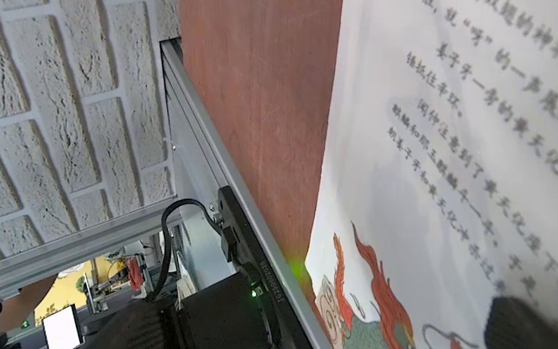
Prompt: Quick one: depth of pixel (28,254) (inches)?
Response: 26.7

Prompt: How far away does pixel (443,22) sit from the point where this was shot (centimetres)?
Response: 9.4

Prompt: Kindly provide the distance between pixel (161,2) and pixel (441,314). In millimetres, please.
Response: 464

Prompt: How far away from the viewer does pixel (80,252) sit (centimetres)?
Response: 70.7

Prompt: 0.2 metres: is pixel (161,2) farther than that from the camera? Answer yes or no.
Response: Yes.

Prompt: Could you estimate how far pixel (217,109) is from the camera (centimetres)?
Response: 37.3

